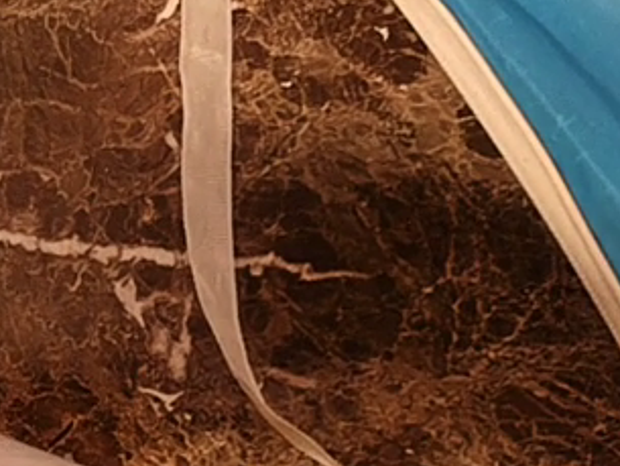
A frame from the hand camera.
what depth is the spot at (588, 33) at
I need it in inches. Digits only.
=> 6
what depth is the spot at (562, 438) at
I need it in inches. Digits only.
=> 7
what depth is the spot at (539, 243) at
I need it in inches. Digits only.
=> 7
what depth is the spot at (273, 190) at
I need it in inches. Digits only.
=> 9
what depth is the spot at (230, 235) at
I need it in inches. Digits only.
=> 9
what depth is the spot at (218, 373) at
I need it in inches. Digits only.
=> 9
